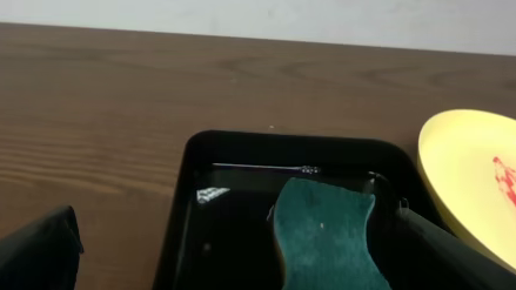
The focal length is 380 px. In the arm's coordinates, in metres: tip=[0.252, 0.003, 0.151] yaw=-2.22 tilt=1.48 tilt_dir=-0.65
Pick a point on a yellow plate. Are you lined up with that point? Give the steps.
Yellow plate: pixel (509, 189)
Where the gripper would land if it went straight down: below the picture
Offset right in the picture ≈ 0.236 m
Offset up in the picture ≈ 0.165 m
Picture right, in the arm's axes = (cos(yaw), sin(yaw)) = (cos(-2.22), sin(-2.22)) = (-0.605, -0.797)
Picture up, in the arm's axes = (-sin(yaw), cos(yaw)) = (0.797, -0.605)
Move = offset right × picture right + offset up × picture up = 0.236 × (-0.605, -0.797) + 0.165 × (0.797, -0.605) = (-0.011, -0.288) m
Goal = tip + move = (0.252, 0.003) + (-0.011, -0.288) = (0.241, -0.285) m
Length of the move = √((-0.011)² + (-0.288)²) = 0.288 m
Lined up (within 0.02 m)? 0.288 ≥ 0.02, so no
